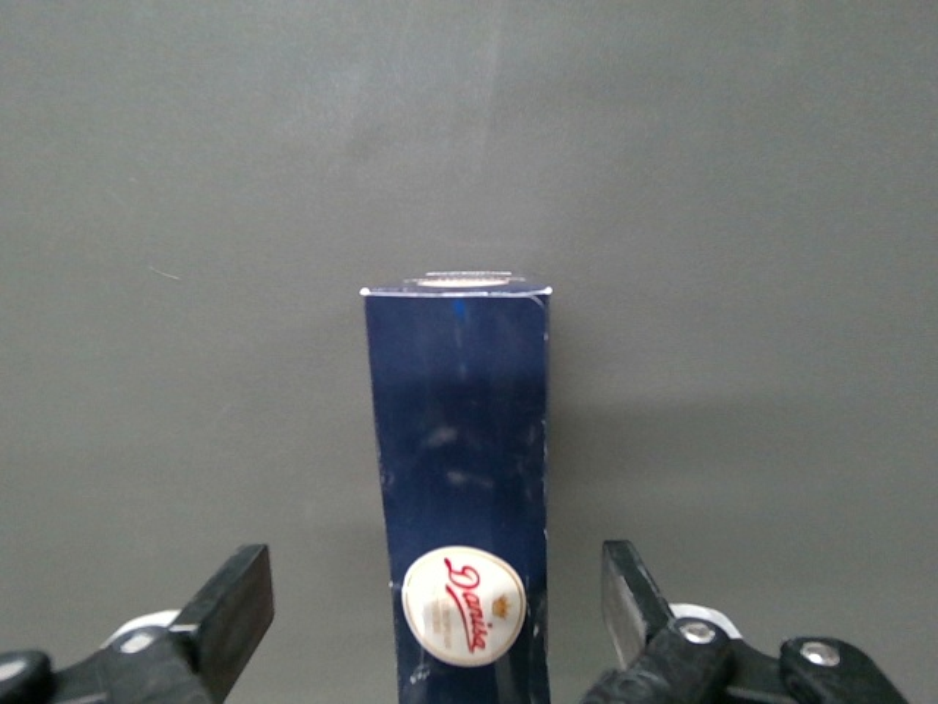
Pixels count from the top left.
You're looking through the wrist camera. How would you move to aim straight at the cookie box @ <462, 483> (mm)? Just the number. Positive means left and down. [-10, -39]
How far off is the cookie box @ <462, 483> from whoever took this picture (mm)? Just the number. 106
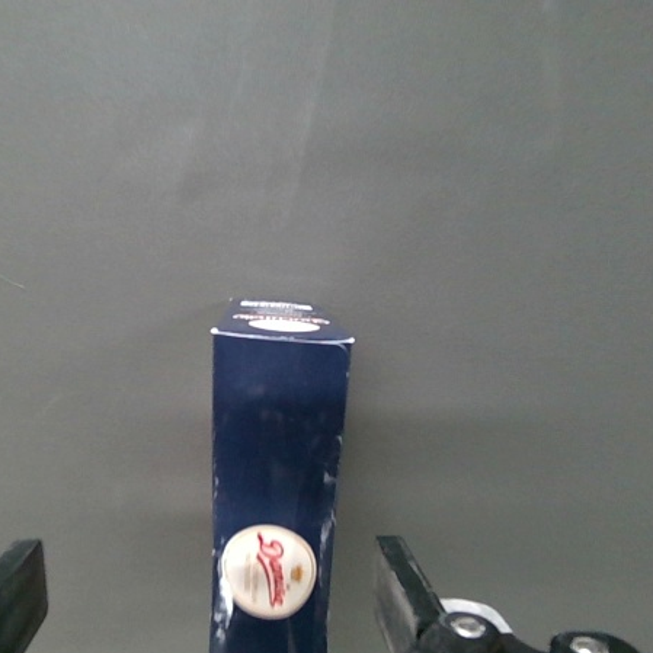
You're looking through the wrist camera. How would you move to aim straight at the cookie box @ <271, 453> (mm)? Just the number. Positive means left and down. [-18, -32]
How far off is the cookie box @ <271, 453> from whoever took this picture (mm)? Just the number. 139
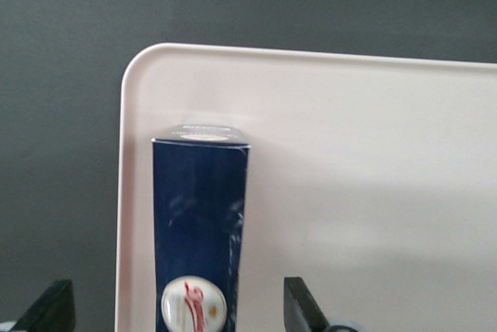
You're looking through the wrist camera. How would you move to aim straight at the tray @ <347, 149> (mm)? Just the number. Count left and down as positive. [-133, -41]
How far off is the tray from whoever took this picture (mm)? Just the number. 296
